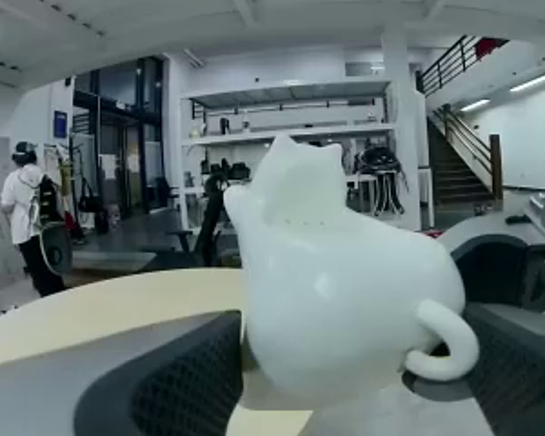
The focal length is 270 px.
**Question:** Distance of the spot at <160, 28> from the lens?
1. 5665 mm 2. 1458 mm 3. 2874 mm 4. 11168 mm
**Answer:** 3. 2874 mm

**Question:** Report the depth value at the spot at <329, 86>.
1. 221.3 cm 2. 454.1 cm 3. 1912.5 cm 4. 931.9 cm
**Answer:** 1. 221.3 cm

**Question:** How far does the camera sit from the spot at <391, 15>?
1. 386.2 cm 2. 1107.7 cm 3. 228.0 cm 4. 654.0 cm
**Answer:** 3. 228.0 cm

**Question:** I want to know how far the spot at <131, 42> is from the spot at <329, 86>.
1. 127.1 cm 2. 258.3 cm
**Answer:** 2. 258.3 cm

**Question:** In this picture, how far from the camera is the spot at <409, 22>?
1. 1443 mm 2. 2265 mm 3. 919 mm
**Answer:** 2. 2265 mm

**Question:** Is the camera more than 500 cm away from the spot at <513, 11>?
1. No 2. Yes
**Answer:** 1. No

